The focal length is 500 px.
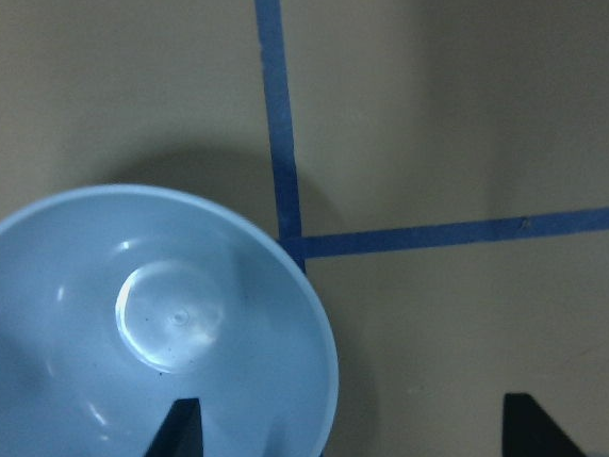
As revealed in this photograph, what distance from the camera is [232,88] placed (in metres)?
0.226

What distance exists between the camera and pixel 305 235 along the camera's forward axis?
0.789 ft

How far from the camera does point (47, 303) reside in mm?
213

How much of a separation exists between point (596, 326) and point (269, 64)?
207mm

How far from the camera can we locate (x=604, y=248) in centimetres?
24.1

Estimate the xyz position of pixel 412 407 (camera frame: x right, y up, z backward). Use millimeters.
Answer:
(56, -93, -258)

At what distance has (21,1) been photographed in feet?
0.713

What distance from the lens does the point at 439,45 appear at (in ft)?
0.727

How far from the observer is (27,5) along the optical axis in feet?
0.714

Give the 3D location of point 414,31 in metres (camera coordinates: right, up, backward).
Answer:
(0.049, 0.088, -0.220)

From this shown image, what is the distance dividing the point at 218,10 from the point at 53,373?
0.572ft

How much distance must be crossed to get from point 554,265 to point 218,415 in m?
0.177

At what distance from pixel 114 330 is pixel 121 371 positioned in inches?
0.77

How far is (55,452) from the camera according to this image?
0.211 m

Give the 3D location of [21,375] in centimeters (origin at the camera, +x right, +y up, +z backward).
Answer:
(-11.7, -6.1, -20.9)

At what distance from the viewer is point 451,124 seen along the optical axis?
22.9cm

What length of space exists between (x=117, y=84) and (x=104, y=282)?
0.292 ft

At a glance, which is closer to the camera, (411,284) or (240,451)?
(240,451)

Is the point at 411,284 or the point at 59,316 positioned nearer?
the point at 59,316

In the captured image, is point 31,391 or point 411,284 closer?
point 31,391

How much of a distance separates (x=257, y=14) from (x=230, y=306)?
131 mm
